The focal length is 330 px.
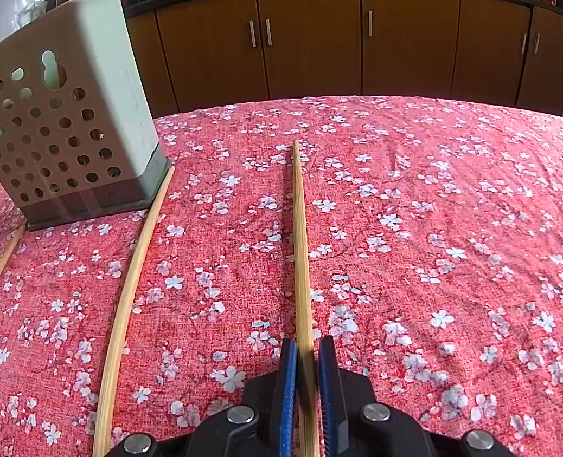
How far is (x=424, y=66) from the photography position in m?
1.201

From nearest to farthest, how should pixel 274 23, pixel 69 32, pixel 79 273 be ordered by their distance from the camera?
1. pixel 69 32
2. pixel 79 273
3. pixel 274 23

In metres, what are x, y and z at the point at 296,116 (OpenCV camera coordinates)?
(0.012, -0.099, 0.286)

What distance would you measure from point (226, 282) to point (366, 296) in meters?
0.066

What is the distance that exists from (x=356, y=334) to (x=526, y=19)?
166.7 cm

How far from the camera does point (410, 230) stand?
0.172 meters

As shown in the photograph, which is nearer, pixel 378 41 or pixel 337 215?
pixel 337 215

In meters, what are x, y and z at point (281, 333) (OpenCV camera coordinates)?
(0.000, 0.044, 0.136)

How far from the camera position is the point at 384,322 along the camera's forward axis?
133 millimetres

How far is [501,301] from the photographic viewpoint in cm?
13.1

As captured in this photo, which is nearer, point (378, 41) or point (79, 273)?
point (79, 273)

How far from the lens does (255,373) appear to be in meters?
0.124

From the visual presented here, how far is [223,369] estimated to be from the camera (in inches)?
4.98

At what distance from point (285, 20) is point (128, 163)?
1.167 m

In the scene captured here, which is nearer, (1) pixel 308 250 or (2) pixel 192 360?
(2) pixel 192 360

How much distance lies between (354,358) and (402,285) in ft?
0.143

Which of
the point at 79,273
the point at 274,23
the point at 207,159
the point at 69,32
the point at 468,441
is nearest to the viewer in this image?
the point at 468,441

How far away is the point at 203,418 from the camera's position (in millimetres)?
112

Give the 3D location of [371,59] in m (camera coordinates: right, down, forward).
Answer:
(0.346, -0.693, 1.196)

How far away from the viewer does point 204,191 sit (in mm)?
218

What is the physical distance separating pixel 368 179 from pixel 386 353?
4.72 inches

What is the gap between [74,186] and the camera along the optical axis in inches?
7.90

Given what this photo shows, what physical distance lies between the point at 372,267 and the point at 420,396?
6.7 centimetres
